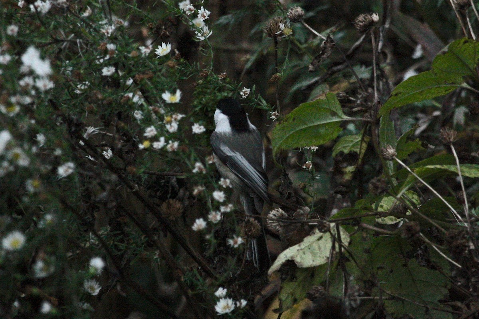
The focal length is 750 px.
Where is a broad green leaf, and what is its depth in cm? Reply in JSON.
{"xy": [309, 124], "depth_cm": 46.9}
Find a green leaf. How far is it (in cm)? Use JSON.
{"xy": [309, 249], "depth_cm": 45.5}
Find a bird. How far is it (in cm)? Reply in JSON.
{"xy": [242, 167], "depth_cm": 60.6}
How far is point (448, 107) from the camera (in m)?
0.644
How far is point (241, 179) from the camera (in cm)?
60.3
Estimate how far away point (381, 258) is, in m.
0.467
